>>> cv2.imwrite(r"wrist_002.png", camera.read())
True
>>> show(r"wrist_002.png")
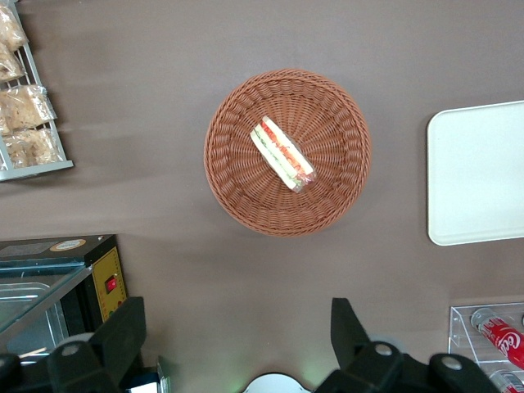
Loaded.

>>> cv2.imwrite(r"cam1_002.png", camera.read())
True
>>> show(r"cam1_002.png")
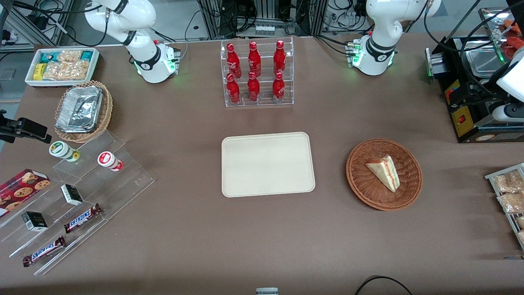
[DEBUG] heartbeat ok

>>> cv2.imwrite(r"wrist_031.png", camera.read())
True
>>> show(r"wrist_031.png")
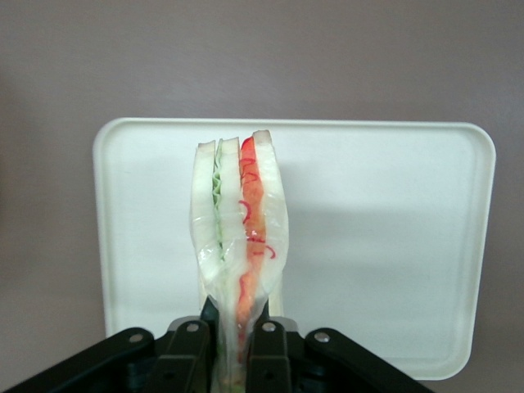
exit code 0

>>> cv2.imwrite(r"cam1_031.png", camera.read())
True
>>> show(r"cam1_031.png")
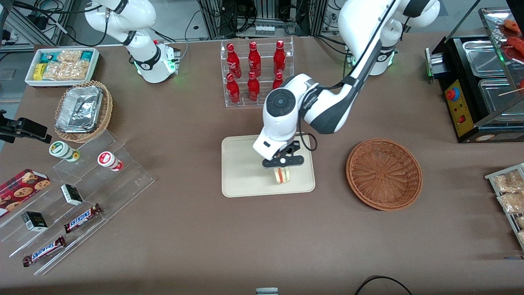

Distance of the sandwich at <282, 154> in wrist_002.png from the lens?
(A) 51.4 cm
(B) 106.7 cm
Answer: A
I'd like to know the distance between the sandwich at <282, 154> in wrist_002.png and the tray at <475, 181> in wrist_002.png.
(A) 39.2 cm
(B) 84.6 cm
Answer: A
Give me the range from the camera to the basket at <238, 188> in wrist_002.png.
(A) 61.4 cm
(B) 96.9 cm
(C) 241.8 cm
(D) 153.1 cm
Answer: A
